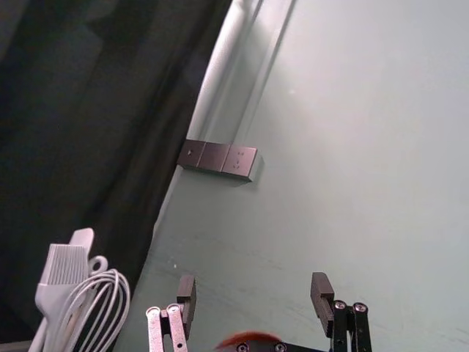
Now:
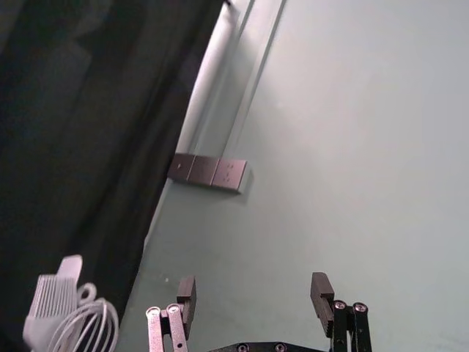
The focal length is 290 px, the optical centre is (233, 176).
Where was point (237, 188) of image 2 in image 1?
[248, 175]
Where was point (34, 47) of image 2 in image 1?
[47, 28]
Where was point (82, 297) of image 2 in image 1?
[93, 268]
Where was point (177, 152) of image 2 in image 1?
[188, 138]
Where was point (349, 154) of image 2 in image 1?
[363, 142]
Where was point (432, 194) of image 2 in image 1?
[449, 184]
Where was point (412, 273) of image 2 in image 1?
[426, 263]
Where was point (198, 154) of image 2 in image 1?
[208, 140]
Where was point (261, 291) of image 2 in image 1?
[269, 279]
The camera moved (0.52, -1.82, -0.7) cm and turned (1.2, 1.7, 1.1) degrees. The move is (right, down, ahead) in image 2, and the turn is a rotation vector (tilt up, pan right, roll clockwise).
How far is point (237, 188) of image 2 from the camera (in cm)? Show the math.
In image 1: (248, 175)
Lens distortion: small
Without the rotation = (248, 175) rotated by (-1.2, -1.7, -1.1) degrees = (239, 181)
Shift in y = 181 − 188 = -7 px, too small to triangulate
Depth by eye ≈ 78.7 cm
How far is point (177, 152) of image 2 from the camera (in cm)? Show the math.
In image 1: (188, 138)
Lens distortion: small
Without the rotation = (188, 138) rotated by (-1.2, -1.7, -1.1) degrees = (179, 145)
Shift in y = 145 − 152 = -7 px, too small to triangulate
Depth by eye ≈ 93.0 cm
